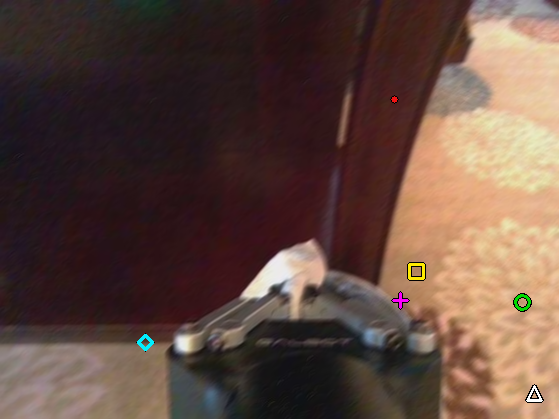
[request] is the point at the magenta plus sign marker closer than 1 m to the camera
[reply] Yes
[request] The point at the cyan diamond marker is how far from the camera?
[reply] 0.601 m
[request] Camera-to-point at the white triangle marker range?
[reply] 0.556 m
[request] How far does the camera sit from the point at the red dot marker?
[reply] 0.322 m
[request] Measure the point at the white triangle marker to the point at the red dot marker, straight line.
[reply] 0.561 m
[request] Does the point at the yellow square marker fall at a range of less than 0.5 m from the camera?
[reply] No
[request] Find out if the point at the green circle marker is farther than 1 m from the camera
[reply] No
